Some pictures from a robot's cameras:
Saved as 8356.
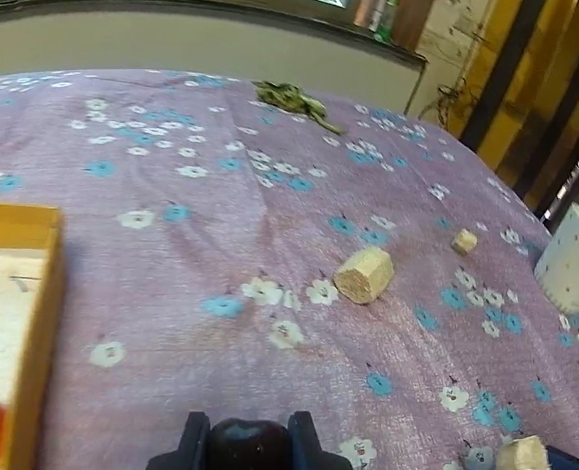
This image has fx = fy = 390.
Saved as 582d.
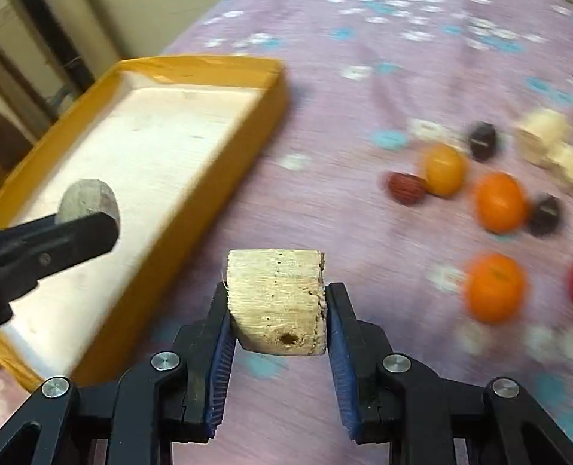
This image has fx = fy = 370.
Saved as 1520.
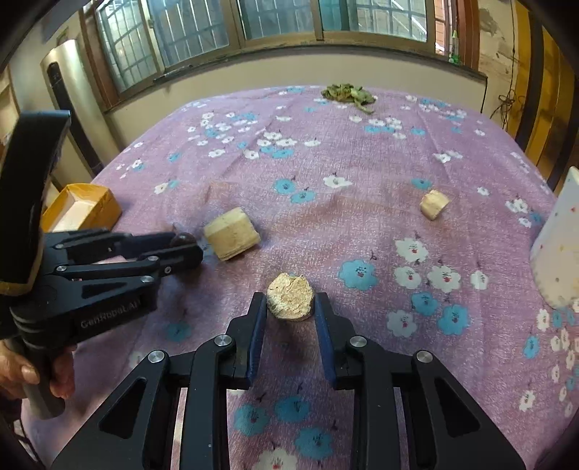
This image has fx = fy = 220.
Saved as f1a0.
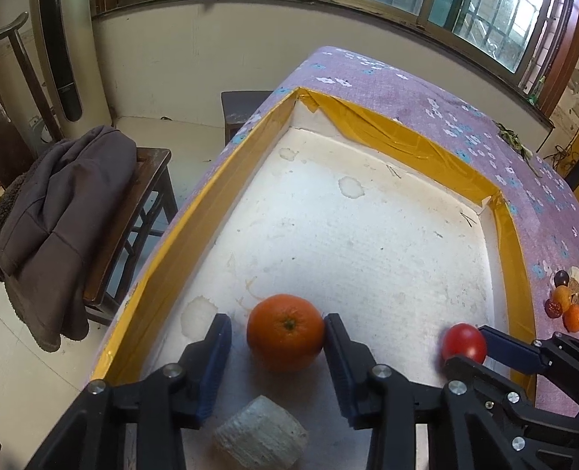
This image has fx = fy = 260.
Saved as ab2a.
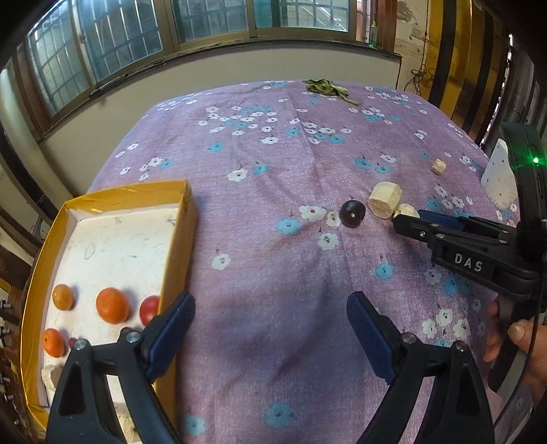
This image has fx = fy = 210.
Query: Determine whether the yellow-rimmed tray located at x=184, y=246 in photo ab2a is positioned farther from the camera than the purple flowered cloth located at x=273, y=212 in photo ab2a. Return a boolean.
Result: false
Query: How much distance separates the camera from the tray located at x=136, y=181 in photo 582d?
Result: 305 millimeters
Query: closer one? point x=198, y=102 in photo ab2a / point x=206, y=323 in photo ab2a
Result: point x=206, y=323 in photo ab2a
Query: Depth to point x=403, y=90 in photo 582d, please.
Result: 279 millimeters
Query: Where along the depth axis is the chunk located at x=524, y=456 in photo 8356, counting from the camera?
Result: 134 millimeters
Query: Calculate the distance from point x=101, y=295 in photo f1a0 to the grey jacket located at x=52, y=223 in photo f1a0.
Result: 177 millimeters
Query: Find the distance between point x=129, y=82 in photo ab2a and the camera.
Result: 780 millimeters
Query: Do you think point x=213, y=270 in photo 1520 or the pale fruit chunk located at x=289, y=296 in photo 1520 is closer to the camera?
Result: the pale fruit chunk located at x=289, y=296 in photo 1520
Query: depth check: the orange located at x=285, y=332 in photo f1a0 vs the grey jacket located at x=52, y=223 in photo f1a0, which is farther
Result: the grey jacket
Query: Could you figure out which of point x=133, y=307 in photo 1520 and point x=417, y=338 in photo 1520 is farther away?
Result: point x=417, y=338 in photo 1520
